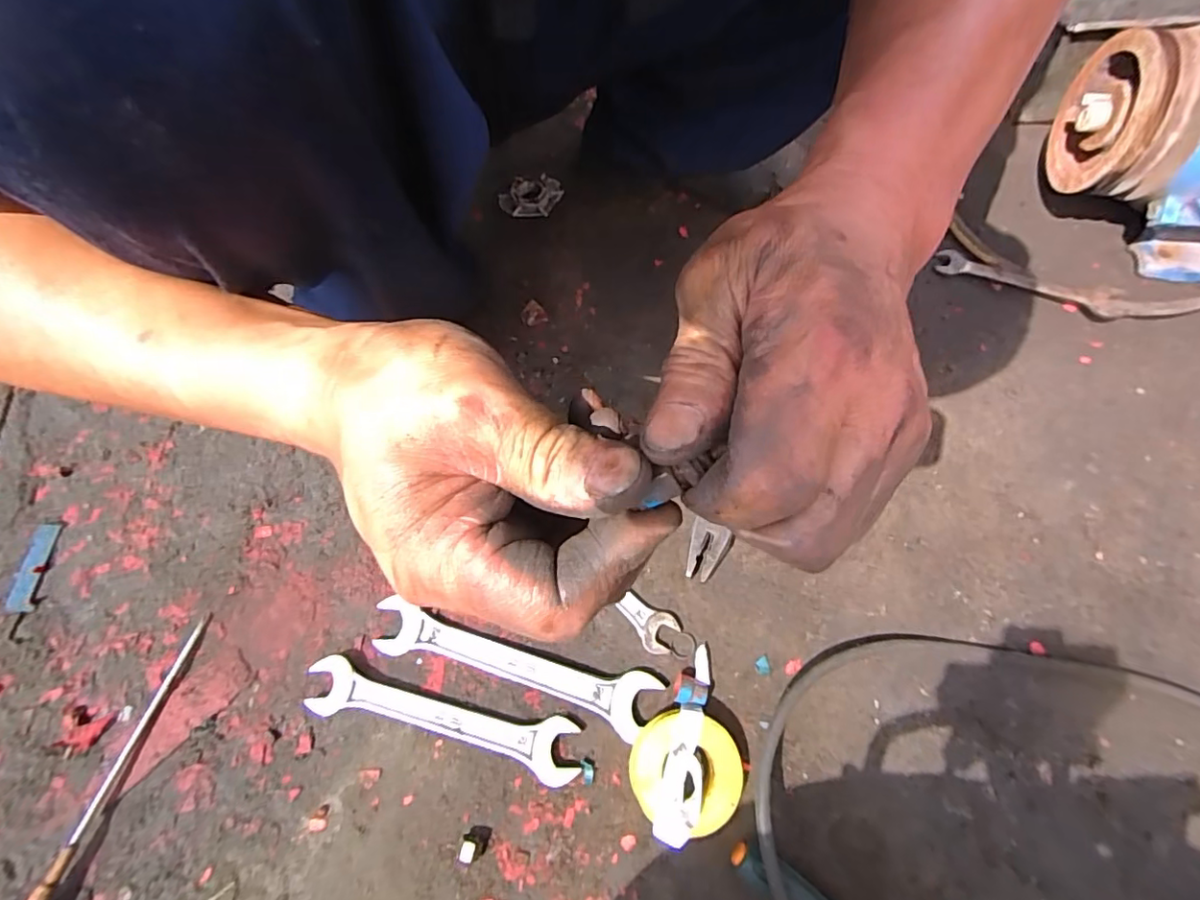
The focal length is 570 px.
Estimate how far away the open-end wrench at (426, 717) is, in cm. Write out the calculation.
Opposite edges: (329, 689), (583, 766)
True size across the line of sight ≈ 18.5 cm
Size in the image = √((583 - 329)² + (766 - 689)²) = 265 px
Distance = focal length × true size / size in the image = 570 × 18.5 / 265 = 39.8 cm
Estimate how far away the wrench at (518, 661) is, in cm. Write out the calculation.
Opposite edges: (380, 609), (634, 703)
True size across the line of sight ≈ 19.6 cm
Size in the image = √((634 - 380)² + (703 - 609)²) = 271 px
Distance = focal length × true size / size in the image = 570 × 19.6 / 271 = 41.2 cm
